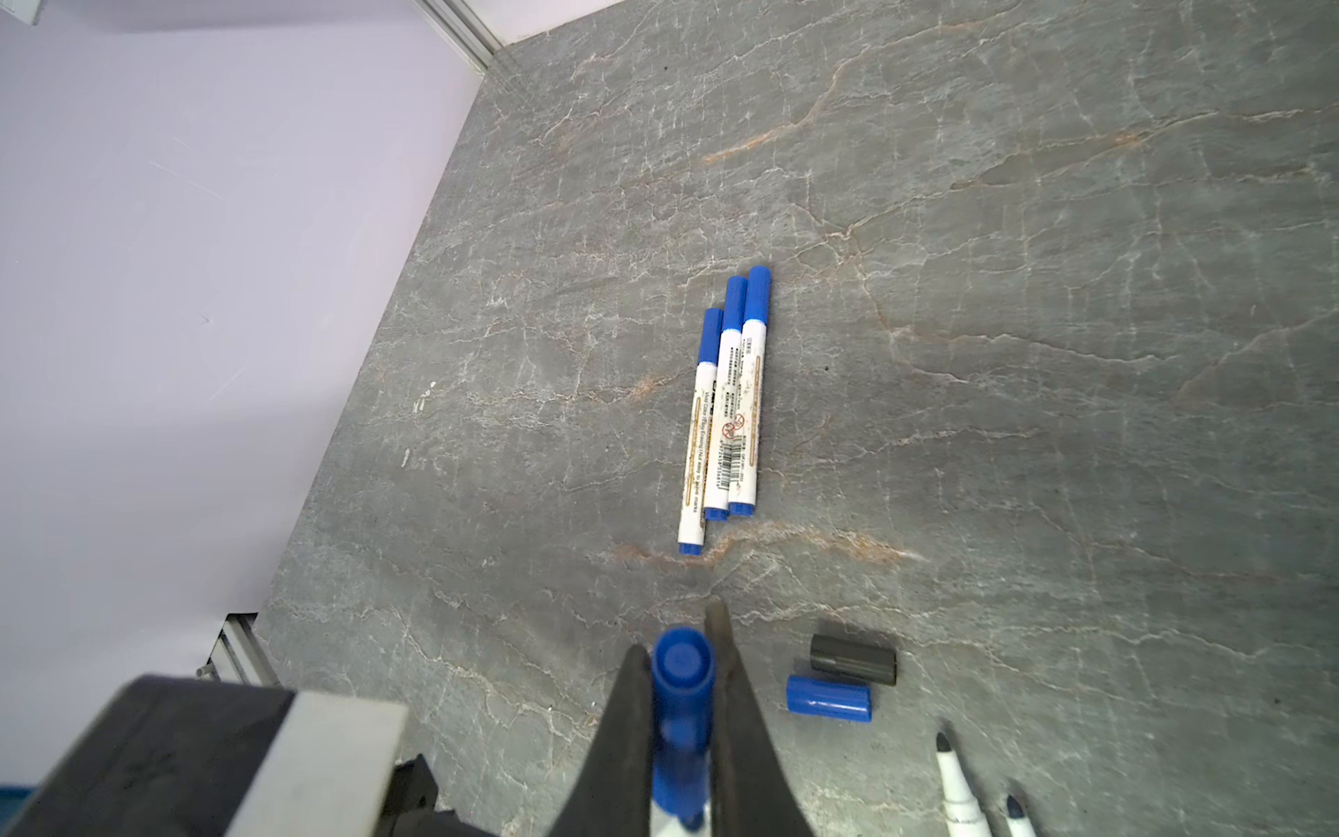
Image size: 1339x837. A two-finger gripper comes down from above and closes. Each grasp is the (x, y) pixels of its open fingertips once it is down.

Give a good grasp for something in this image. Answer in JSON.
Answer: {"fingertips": [[836, 608], [848, 747]]}

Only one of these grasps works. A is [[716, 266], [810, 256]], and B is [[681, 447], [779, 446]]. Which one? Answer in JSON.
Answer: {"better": "B", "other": "slips"}

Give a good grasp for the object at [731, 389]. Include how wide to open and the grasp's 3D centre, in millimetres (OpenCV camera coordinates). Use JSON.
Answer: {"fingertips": [[685, 409], [782, 405]], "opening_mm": 61, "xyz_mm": [31, 2, 272]}

